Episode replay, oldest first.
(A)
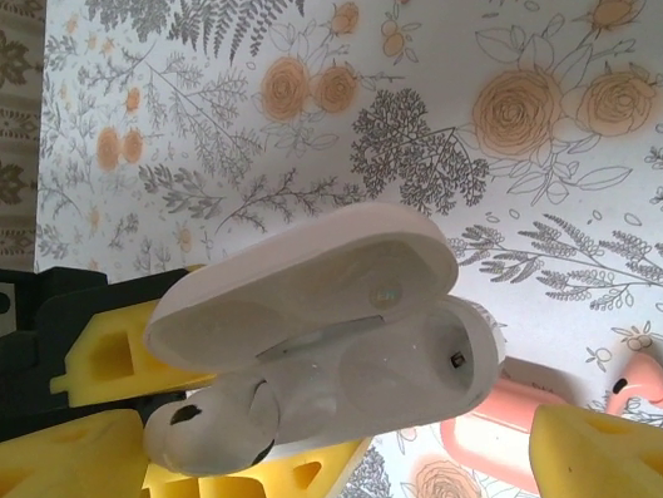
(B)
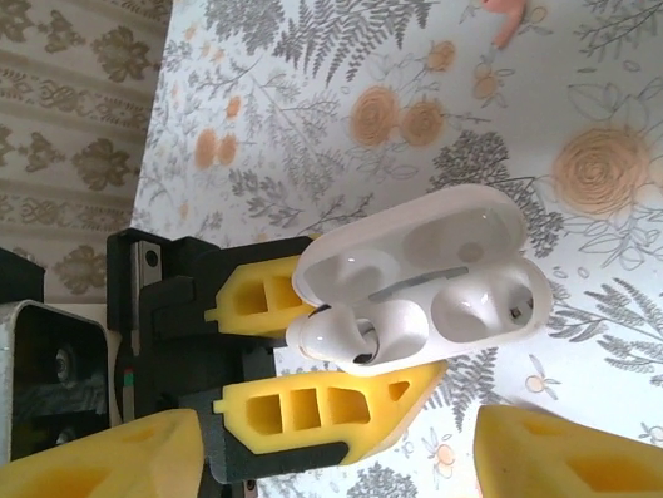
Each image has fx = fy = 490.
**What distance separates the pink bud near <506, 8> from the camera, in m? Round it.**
Maybe 0.25 metres.

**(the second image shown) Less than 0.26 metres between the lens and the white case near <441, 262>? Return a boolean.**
true

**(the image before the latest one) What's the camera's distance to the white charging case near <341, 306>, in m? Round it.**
Roughly 0.08 metres from the viewpoint.

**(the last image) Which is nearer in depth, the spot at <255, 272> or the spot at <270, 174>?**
The spot at <255, 272> is nearer the lens.

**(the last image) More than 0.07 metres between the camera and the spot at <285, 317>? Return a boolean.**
true

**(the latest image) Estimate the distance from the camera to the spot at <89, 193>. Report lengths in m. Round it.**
The camera is 0.63 metres from the spot at <89, 193>.

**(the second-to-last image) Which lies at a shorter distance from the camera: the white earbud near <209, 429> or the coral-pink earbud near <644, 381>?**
Closer: the white earbud

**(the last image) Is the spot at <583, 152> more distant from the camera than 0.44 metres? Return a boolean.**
false

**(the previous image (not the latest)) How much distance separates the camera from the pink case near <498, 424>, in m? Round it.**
Looks like 0.22 metres.

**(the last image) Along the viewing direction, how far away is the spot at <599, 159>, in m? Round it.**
0.22 metres from the camera.

